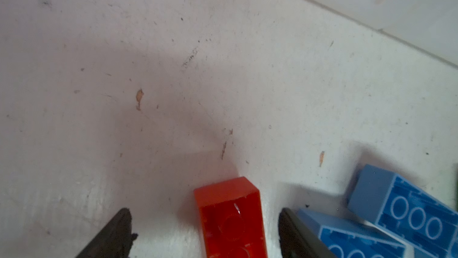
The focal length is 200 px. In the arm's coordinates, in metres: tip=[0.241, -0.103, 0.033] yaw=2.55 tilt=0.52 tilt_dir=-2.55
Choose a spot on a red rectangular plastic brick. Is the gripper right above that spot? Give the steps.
Red rectangular plastic brick: at (228, 201)
Where the gripper would land: (201, 218)
Gap right in the image ≈ 0.014 m
Gap up in the image ≈ 0.007 m
Image right, in the arm's axes = (cos(yaw), sin(yaw)) = (cos(2.55), sin(2.55)) = (-0.830, 0.558)
Image up, in the arm's axes = (-sin(yaw), cos(yaw)) = (-0.558, -0.830)
Move = gap right × image right + gap up × image up = 0.014 × (-0.830, 0.558) + 0.007 × (-0.558, -0.830) = (-0.016, 0.002) m
Target = tip + move = (0.241, -0.103) + (-0.016, 0.002) = (0.225, -0.101) m
Length of the move = √((-0.016)² + 0.002²) = 0.016 m
Lined up (within 0.02 m)? 0.016 < 0.02, so yes
